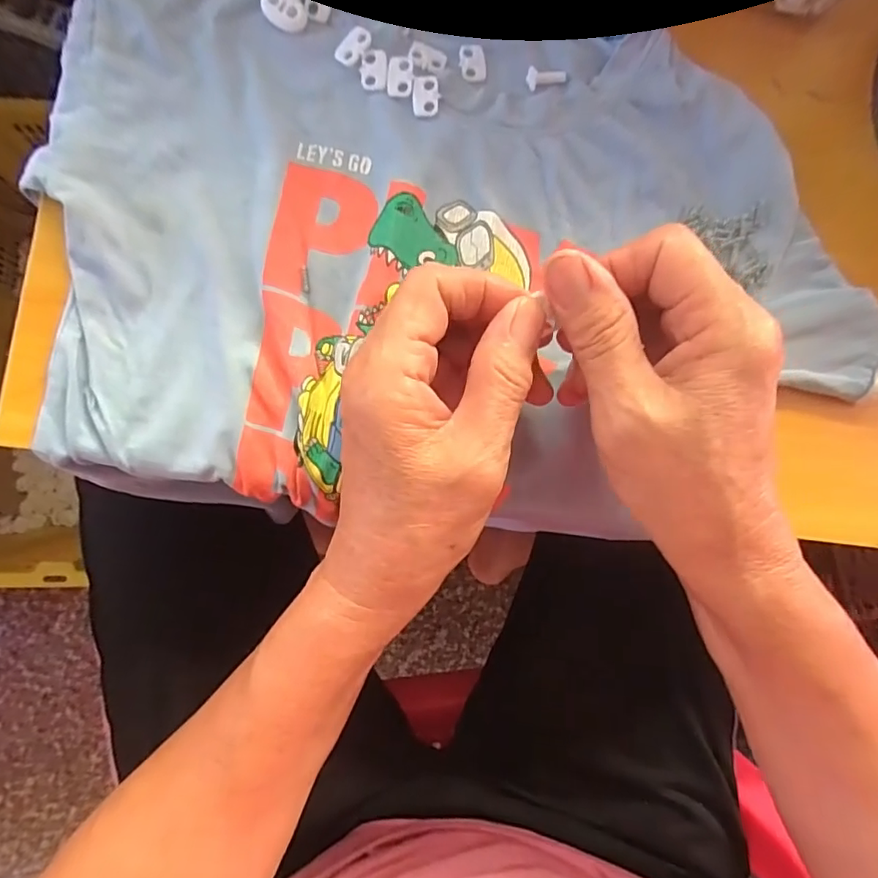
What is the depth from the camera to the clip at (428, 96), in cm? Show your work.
Edge pixels: (426, 75), (426, 118)
Actual size parallel to the image plane ≈ 2.1 cm
Size in pixels = 118 − 75 = 43 px
Focal length ≈ 540 px
Distance from the camera = focal length × actual size / size in pixels = 540 × 2.1 / 43 = 26.4 cm
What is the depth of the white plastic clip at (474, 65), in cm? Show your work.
Edge pixels: (472, 44), (472, 82)
Actual size parallel to the image plane ≈ 1.9 cm
Size in pixels = 82 − 44 = 38 px
Distance from the camera = focal length × actual size / size in pixels = 540 × 1.9 / 38 = 27.0 cm
